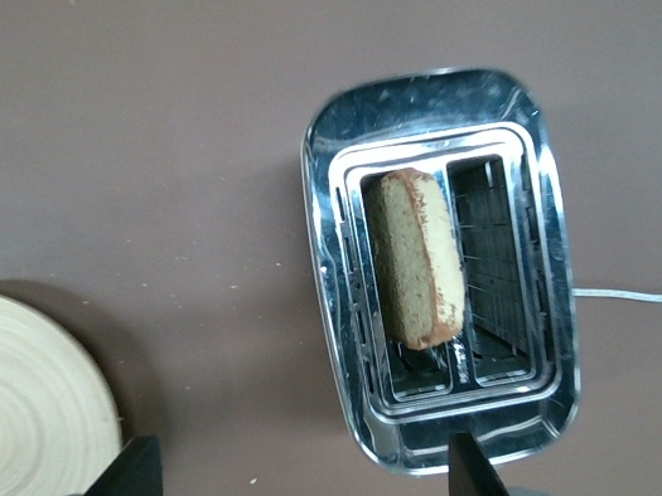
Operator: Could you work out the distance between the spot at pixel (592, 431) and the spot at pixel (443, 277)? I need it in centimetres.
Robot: About 34.7 centimetres, straight-line.
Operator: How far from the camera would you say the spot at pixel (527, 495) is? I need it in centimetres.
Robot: Its depth is about 47.8 centimetres.
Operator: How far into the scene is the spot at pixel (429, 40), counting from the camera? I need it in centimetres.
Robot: 46.3 centimetres from the camera.
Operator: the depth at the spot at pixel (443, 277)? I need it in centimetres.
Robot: It's about 25.1 centimetres away.
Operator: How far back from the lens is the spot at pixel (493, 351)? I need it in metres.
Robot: Somewhere near 0.338 metres.
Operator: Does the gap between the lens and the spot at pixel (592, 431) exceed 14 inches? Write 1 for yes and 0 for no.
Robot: 1
